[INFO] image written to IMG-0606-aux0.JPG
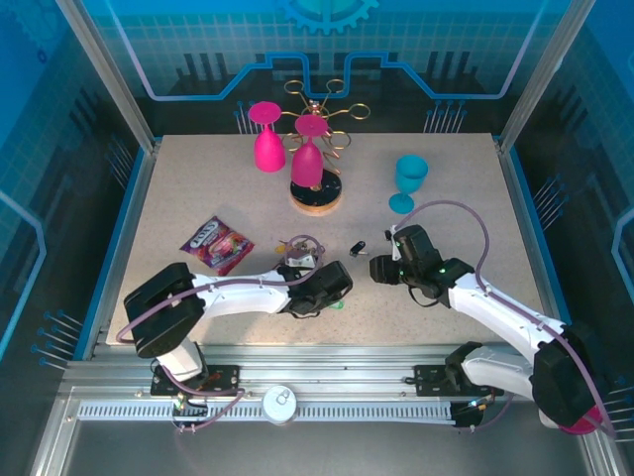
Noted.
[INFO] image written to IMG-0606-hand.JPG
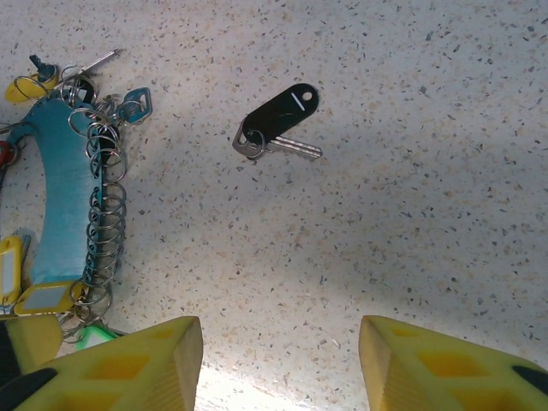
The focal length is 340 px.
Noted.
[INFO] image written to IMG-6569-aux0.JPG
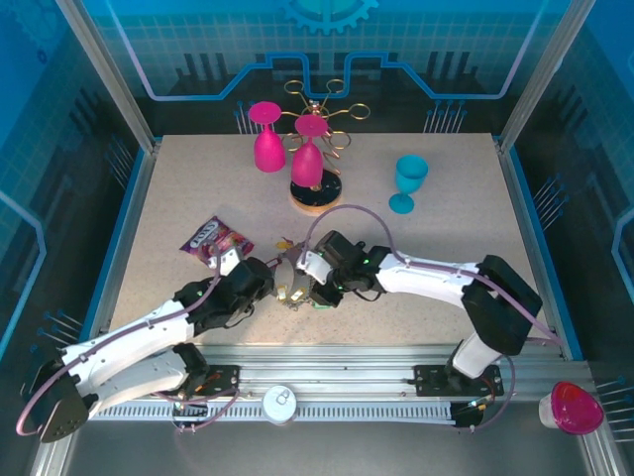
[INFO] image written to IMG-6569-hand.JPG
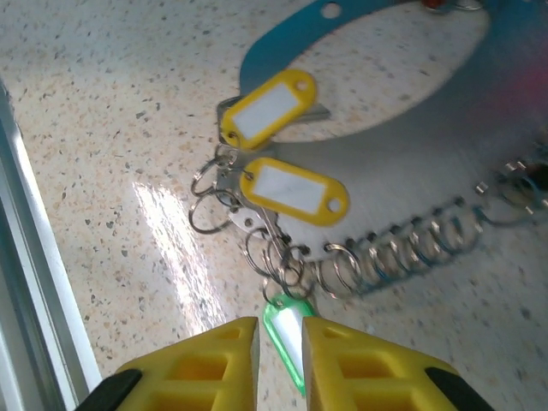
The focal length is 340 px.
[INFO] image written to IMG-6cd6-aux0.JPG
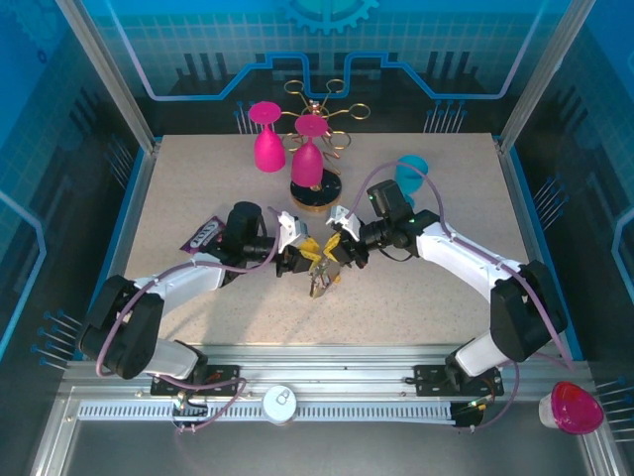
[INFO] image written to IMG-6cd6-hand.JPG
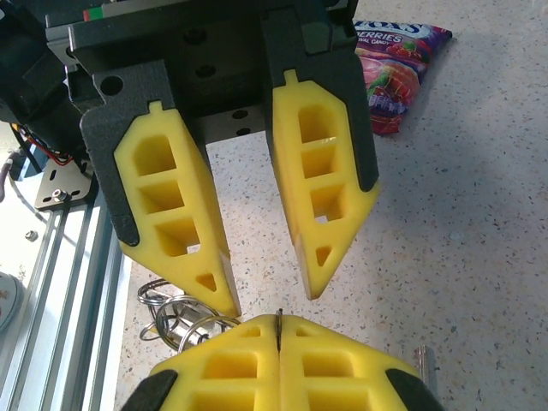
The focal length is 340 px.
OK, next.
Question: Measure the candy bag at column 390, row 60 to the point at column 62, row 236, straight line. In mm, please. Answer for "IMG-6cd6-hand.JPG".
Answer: 381

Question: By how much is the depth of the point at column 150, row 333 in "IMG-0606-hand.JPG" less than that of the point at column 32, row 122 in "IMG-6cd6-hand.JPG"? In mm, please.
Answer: 255

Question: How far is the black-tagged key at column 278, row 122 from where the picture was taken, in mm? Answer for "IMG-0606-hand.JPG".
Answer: 194

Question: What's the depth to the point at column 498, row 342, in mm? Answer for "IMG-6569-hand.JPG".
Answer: 136

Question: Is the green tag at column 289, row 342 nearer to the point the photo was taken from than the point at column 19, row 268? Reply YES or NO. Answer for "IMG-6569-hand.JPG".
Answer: YES

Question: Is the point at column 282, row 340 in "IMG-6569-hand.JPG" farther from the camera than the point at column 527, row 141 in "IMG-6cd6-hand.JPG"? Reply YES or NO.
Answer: NO

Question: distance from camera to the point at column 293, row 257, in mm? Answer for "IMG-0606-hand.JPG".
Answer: 183

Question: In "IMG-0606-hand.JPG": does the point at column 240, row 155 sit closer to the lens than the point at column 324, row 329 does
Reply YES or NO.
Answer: NO

